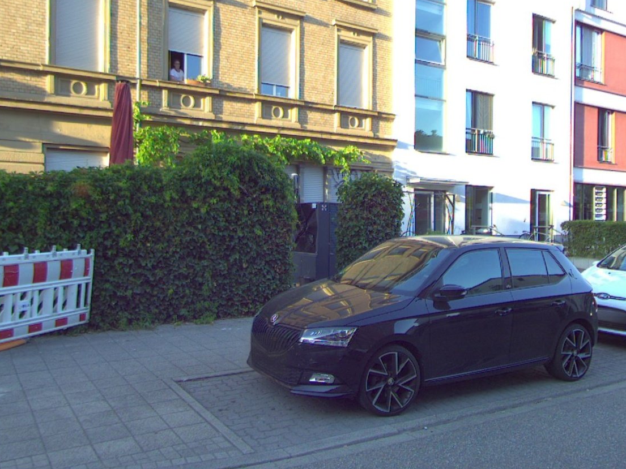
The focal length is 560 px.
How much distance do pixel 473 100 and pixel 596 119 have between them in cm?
882

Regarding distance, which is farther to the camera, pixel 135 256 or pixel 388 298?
pixel 135 256

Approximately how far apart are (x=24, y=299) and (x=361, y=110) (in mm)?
14032

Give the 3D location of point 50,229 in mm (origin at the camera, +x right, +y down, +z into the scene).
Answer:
(-3490, -61, 7290)

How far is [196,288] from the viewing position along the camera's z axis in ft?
27.8

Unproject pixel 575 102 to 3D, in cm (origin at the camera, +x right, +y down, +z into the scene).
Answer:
(1182, -577, 2545)

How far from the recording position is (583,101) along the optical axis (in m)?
25.7

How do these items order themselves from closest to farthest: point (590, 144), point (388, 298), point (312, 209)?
point (388, 298)
point (312, 209)
point (590, 144)

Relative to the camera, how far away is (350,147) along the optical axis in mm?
18344

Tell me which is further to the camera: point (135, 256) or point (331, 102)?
point (331, 102)

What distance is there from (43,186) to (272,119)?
34.0 ft

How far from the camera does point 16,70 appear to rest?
13.2 m

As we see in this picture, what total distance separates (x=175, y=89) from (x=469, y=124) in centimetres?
1176

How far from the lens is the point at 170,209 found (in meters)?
8.19

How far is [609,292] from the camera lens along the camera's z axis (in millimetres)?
7658

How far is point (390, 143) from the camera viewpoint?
19532 millimetres

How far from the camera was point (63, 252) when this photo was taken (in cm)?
710

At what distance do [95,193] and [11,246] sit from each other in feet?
4.10

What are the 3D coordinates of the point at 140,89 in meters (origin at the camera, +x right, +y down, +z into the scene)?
(-4.68, -3.77, 14.81)

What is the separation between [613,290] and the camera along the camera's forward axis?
7.63 metres

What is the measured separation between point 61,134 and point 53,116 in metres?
0.46

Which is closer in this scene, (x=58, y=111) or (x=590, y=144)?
(x=58, y=111)

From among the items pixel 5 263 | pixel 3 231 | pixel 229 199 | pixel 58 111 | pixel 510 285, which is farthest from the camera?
pixel 58 111
